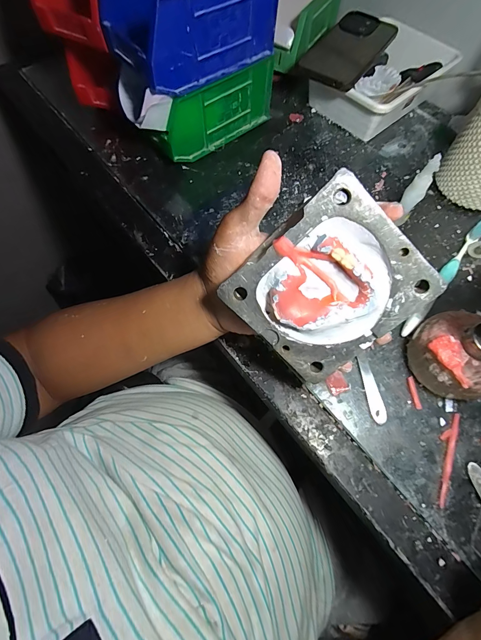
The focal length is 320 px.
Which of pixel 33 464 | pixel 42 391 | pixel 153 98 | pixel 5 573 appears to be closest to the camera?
pixel 5 573

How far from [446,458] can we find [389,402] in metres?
0.06

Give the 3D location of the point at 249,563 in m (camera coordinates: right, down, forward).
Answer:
(0.008, 0.191, 0.263)

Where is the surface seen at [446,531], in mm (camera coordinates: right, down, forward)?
(165, 168, 263)

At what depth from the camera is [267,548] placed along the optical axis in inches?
11.15

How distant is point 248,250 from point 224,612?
0.878 ft

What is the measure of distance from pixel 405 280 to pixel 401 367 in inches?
4.69

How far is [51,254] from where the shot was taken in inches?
33.70

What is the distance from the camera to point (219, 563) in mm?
254

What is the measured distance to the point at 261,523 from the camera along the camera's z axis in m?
0.29

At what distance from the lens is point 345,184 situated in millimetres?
206

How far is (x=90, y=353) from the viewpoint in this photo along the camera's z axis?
32.9cm

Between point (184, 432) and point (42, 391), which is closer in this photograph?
point (184, 432)

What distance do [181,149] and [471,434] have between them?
1.441 ft

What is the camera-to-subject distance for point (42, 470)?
0.24 meters

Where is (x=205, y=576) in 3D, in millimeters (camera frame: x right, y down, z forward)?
(-26, 188, 247)

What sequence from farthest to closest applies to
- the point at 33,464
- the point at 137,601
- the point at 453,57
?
the point at 453,57
the point at 33,464
the point at 137,601

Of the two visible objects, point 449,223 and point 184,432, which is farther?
point 449,223

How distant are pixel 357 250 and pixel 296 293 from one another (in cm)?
5.5

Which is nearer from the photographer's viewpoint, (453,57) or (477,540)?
(477,540)

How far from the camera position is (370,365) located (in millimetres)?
310

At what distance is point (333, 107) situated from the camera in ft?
1.39

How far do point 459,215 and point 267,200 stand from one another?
288 millimetres
